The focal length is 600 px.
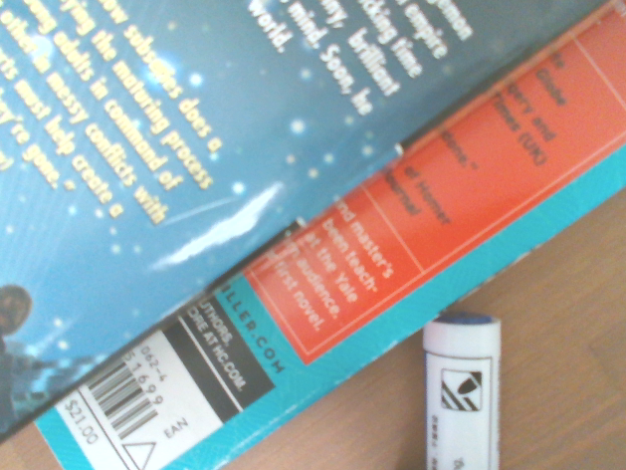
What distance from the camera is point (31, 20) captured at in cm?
8.9

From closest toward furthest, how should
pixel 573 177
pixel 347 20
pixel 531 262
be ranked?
pixel 347 20 < pixel 573 177 < pixel 531 262

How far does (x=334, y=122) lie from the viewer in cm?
9.0

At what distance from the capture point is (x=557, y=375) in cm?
14.6

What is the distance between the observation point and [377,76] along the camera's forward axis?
0.09 m

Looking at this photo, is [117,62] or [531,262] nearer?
[117,62]

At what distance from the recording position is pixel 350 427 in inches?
5.85

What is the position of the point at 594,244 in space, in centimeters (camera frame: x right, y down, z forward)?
(6.7, 0.2, 14.5)

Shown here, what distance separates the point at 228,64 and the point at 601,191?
74 mm

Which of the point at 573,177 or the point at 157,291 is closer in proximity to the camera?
the point at 157,291

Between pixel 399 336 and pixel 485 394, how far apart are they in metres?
0.03

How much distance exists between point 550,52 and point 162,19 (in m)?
0.06

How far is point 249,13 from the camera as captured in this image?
3.47 inches

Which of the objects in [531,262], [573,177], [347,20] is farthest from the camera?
[531,262]

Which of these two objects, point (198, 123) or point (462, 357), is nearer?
point (198, 123)

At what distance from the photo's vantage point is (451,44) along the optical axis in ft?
0.29

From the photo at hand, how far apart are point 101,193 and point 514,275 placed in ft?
0.32

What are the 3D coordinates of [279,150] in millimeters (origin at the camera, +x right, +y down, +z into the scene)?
(-5, -13, 90)

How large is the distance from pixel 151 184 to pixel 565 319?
0.10 metres

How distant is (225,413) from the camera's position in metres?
0.12

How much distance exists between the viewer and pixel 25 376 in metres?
0.10

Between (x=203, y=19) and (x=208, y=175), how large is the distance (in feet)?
0.07

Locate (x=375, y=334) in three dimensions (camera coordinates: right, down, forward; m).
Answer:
(0.012, 0.019, 0.118)
